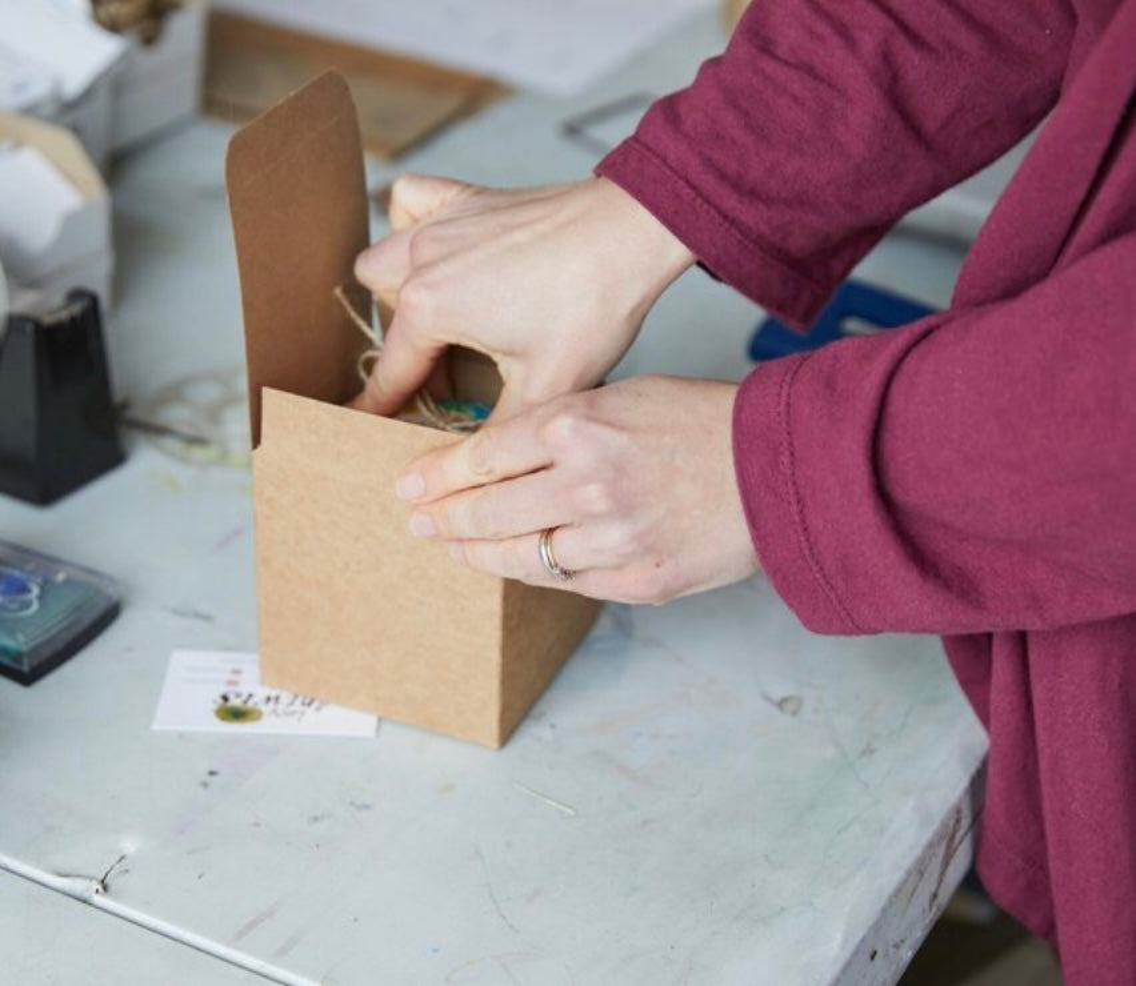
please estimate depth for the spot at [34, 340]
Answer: about 1096 millimeters
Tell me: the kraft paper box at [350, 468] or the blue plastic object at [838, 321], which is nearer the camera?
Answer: the kraft paper box
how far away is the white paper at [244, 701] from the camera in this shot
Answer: about 1024 millimeters
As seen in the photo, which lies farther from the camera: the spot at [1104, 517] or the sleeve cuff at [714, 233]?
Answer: the sleeve cuff at [714, 233]
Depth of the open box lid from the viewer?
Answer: about 995 millimeters
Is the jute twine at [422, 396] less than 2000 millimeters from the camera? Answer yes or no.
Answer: yes
